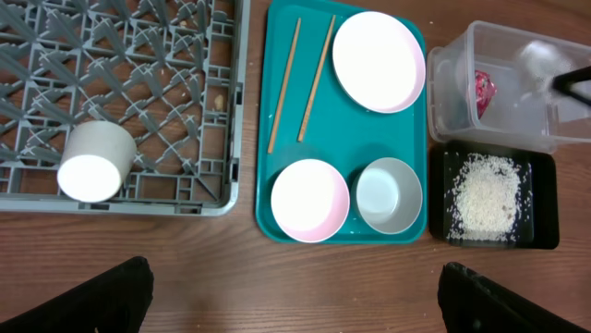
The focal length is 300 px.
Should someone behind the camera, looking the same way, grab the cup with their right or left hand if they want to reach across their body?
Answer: right
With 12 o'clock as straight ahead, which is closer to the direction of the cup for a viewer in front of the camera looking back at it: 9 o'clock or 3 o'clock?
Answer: 3 o'clock
